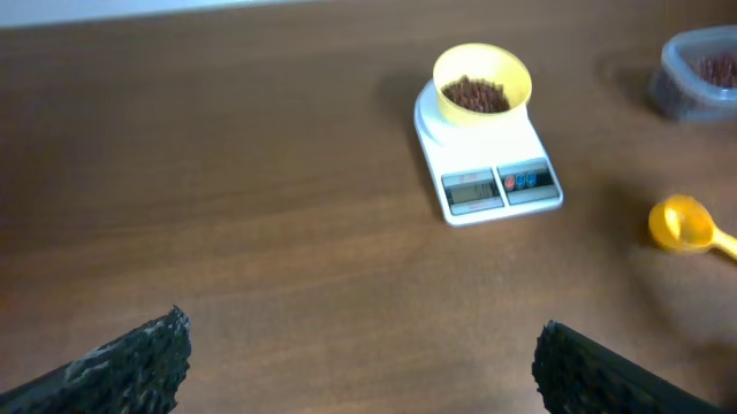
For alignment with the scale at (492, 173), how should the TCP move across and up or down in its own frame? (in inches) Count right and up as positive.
+6, -4
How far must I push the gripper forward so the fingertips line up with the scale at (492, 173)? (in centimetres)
37
